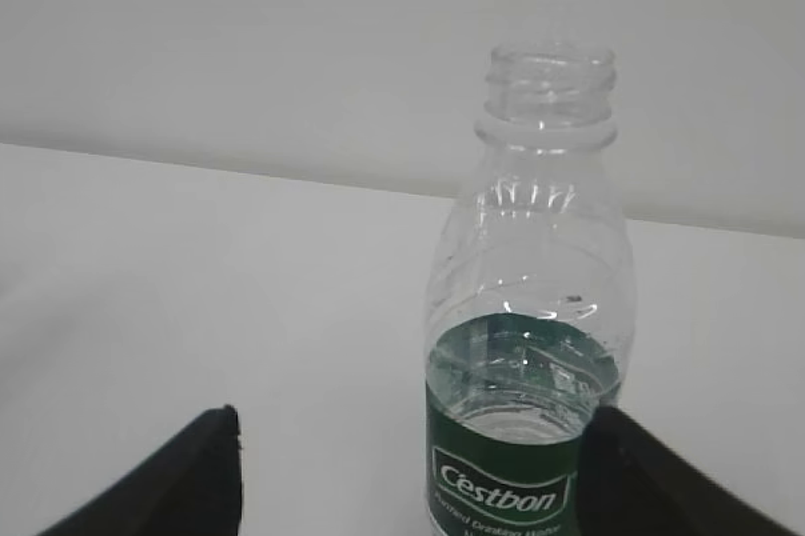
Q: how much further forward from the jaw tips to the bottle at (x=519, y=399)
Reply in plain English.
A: The bottle at (x=519, y=399) lies ahead of the gripper tips, along the gripper axis, by 0.046 m.
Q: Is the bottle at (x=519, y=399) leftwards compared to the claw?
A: No.
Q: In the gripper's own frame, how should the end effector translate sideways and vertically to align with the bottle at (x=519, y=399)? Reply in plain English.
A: The in-plane displacement from the gripper axis to the bottle at (x=519, y=399) amounts to 0.031 m to the right and 0.023 m down.
